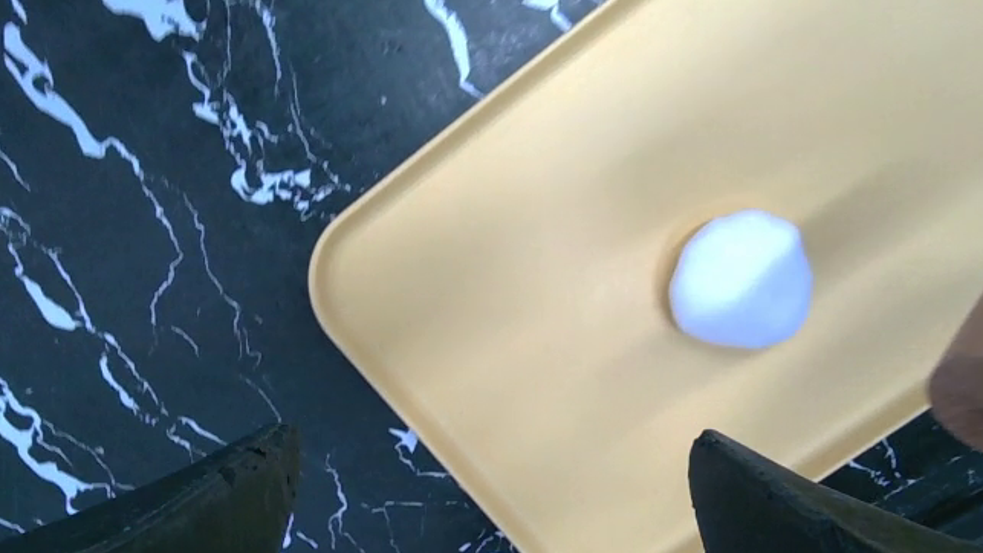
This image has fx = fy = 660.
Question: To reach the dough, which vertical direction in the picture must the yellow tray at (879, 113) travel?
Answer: Down.

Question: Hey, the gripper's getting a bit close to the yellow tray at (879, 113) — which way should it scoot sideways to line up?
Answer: Right.

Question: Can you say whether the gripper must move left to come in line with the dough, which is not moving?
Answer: No.

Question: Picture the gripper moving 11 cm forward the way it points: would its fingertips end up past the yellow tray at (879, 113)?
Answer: No.

